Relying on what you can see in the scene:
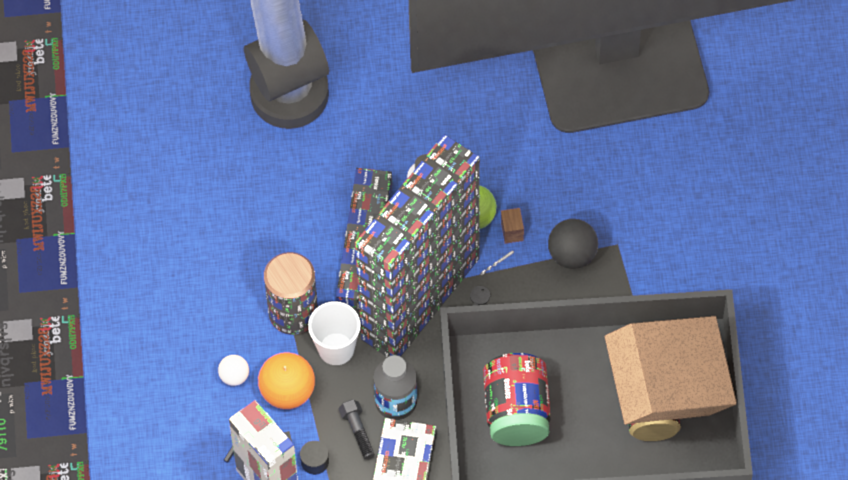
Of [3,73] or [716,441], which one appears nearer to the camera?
[716,441]

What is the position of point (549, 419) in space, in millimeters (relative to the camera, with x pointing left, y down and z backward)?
(-161, 231, -4753)

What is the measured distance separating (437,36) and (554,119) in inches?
9.49

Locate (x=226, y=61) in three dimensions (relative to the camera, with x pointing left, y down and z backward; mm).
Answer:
(269, -244, -5041)

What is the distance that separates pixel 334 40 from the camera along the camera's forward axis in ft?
16.58

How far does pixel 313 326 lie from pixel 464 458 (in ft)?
0.85

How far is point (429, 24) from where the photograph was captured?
15.755 feet

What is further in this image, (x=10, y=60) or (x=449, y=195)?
(x=10, y=60)

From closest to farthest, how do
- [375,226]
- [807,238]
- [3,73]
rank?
[375,226], [807,238], [3,73]

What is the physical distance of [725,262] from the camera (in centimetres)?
489.8

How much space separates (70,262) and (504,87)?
1159mm

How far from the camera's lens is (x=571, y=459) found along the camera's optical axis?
4.78 m

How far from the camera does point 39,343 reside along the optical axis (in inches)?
230.91

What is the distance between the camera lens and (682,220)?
4926mm

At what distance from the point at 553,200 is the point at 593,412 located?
314 millimetres

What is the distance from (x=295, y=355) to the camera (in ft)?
15.70

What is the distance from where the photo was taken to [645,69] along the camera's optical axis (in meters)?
5.02
